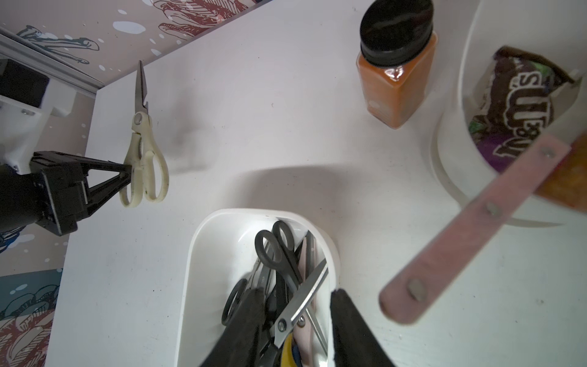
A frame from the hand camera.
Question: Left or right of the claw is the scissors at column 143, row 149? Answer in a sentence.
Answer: With the gripper as reference, the scissors at column 143, row 149 sits to the left.

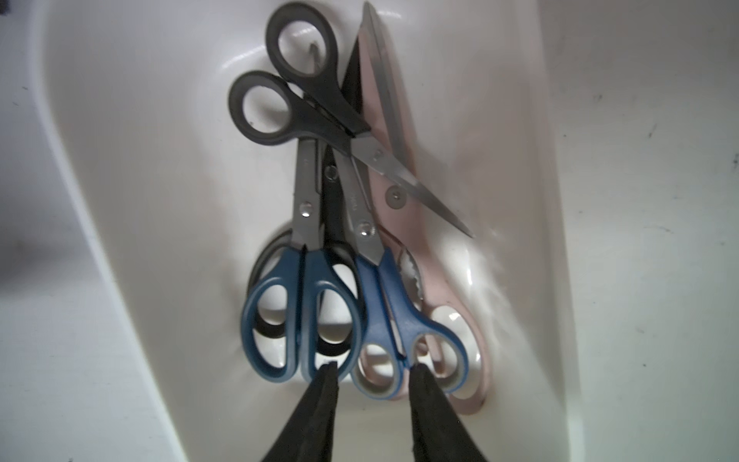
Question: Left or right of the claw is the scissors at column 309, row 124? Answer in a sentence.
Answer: With the gripper as reference, the scissors at column 309, row 124 sits to the left.

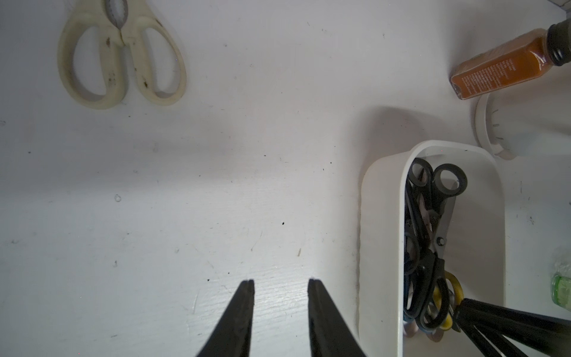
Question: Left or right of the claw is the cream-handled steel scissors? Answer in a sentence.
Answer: With the gripper as reference, the cream-handled steel scissors sits to the left.

